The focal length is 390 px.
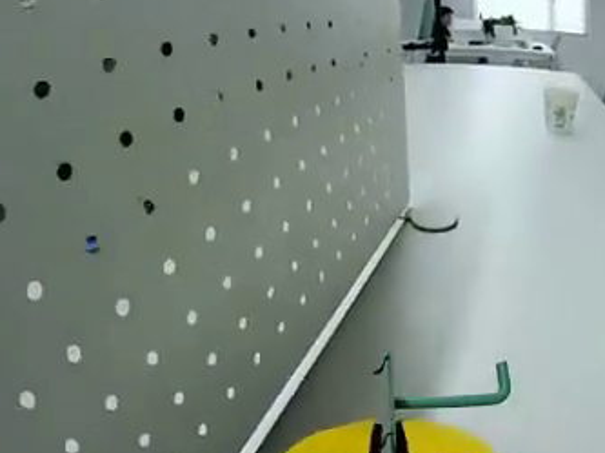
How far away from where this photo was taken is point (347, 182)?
272mm

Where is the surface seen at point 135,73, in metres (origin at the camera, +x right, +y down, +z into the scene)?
(-0.060, -0.052, 0.118)

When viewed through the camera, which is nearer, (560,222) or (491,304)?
(491,304)

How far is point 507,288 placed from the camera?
0.28 m

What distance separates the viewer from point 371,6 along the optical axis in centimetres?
26.3

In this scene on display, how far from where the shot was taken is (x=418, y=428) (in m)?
0.09

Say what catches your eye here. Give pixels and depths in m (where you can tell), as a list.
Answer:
- counter [576,324]: 0.222 m
- green hook [453,401]

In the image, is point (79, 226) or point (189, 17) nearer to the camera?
point (79, 226)

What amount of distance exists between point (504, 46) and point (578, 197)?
3.42 meters

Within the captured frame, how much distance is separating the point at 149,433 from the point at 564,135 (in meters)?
0.75

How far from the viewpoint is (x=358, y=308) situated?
0.969 ft

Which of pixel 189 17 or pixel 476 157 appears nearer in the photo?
pixel 189 17

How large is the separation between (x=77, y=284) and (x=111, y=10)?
0.291 ft

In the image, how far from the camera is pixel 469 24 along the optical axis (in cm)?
320.7

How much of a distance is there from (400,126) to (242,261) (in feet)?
0.79

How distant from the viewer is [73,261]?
0.11m

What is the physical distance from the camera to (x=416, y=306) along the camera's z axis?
0.28 meters

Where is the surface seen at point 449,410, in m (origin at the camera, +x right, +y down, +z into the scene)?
(0.083, 0.109, 0.196)
